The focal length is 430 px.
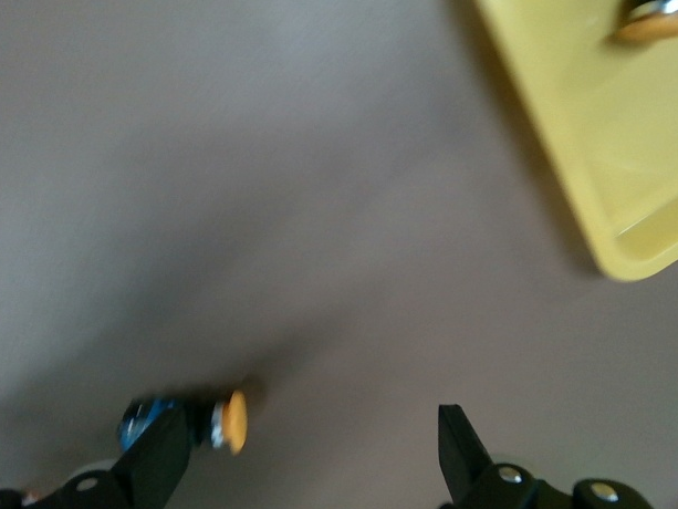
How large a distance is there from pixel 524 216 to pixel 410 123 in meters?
0.108

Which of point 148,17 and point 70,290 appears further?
point 70,290

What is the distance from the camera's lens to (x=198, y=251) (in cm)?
27.5

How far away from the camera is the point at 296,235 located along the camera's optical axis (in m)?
0.282

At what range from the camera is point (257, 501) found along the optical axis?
0.352 meters

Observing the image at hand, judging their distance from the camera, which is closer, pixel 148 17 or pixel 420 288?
pixel 148 17

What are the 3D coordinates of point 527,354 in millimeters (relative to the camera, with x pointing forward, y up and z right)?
(345, -81, 153)

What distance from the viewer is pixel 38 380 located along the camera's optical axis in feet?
0.940

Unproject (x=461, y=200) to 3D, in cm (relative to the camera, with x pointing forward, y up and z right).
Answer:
(29.2, 3.7, 8.4)

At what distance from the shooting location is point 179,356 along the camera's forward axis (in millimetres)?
297

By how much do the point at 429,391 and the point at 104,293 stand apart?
0.249 metres

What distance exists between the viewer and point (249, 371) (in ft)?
1.017

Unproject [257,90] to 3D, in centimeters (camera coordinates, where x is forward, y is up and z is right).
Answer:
(24.9, 9.6, -4.8)

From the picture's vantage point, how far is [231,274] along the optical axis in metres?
0.283

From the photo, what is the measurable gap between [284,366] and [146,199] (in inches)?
5.87

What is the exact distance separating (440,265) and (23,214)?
26.6 cm

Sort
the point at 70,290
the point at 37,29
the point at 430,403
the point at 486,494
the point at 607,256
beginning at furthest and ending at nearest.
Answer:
1. the point at 430,403
2. the point at 607,256
3. the point at 70,290
4. the point at 37,29
5. the point at 486,494

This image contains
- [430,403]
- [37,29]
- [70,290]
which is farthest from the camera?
[430,403]

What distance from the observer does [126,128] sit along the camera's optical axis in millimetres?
245

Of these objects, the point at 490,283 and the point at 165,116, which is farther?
the point at 490,283

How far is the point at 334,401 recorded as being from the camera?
33.1cm

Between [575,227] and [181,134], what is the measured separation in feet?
0.911

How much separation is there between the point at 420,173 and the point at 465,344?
14.1cm
